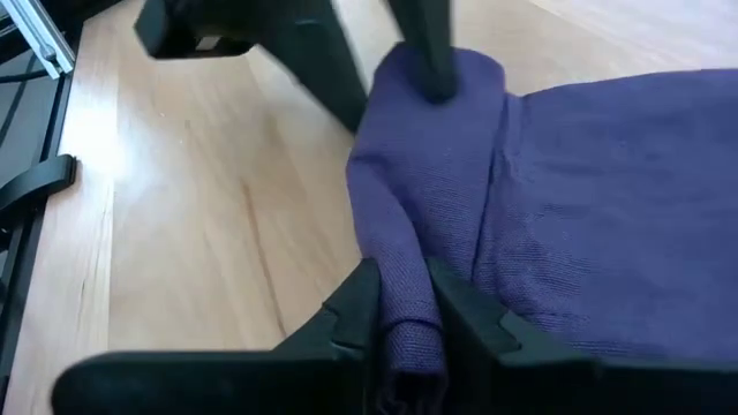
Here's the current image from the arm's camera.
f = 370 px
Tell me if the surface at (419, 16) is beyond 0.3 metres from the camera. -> No
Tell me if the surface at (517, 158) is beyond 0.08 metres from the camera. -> Yes
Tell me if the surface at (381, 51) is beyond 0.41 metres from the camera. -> No
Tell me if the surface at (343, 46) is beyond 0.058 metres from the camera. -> Yes
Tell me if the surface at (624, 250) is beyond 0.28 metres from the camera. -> No
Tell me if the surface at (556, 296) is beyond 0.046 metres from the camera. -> Yes
